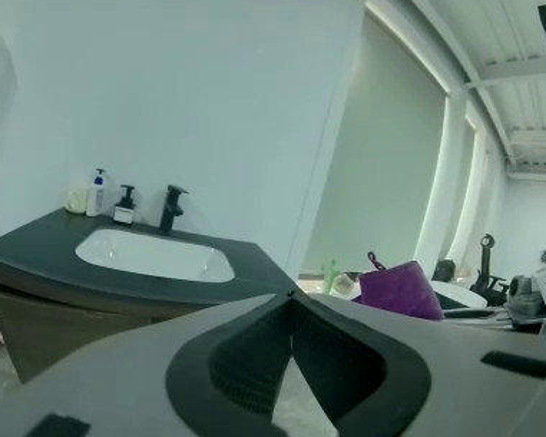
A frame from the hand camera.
lens-to-spot at (212, 6) distance: 66.6 cm
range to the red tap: Can't see any red tap
distance from camera to the black tap: 74.3 cm
